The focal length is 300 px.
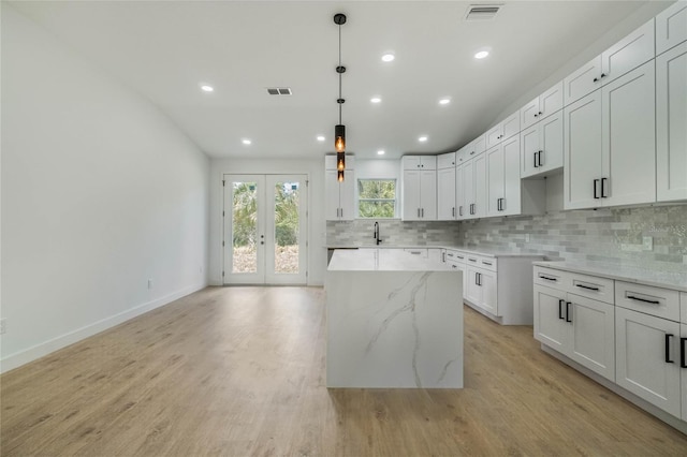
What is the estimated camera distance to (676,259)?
215 cm

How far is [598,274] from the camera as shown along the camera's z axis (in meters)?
2.16

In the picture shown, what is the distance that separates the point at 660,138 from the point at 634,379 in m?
1.57

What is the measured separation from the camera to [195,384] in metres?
2.25

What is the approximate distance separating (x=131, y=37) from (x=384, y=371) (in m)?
3.79

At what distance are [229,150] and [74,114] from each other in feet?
9.79

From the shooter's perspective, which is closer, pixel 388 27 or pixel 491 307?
pixel 388 27

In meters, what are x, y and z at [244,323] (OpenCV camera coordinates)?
(-1.26, 1.20, 3.76)

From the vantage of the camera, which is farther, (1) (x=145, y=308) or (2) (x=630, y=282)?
(1) (x=145, y=308)

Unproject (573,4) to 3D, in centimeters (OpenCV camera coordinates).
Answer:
(185, -180, 238)

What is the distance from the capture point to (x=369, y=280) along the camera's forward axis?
2.20 m

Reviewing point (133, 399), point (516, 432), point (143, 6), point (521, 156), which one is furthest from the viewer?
point (521, 156)

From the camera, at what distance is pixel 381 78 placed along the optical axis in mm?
3500

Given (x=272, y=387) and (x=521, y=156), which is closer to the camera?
(x=272, y=387)

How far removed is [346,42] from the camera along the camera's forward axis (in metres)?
2.85

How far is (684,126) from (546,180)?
1887 mm

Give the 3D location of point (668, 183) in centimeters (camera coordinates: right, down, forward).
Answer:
(208, -29, 191)

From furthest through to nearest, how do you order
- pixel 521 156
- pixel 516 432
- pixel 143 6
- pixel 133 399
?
pixel 521 156 > pixel 143 6 > pixel 133 399 > pixel 516 432

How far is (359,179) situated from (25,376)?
537 cm

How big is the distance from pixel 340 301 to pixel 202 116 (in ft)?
13.1

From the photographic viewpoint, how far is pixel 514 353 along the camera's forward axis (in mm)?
2822

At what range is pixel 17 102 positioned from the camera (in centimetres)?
252

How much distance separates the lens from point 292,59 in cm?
313
